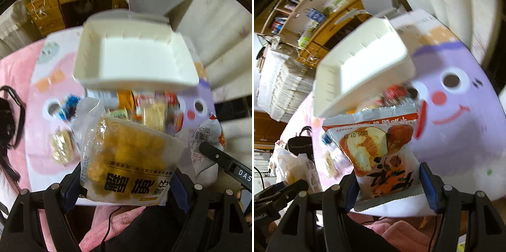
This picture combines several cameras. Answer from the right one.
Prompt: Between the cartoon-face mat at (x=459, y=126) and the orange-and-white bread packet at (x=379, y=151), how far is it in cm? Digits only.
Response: 18.4

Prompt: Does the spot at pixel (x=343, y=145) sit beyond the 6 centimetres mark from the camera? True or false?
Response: True.

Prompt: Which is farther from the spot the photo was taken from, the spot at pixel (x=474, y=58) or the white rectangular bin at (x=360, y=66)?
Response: white rectangular bin at (x=360, y=66)

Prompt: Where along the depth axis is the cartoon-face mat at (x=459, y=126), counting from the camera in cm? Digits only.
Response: 19.1

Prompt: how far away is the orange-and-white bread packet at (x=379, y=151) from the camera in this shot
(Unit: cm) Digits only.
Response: 9.0

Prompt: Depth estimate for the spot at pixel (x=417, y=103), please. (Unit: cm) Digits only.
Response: 24.6

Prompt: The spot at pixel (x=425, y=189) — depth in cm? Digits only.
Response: 8.2

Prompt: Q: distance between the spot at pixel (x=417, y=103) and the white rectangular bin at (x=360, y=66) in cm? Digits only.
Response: 24.8

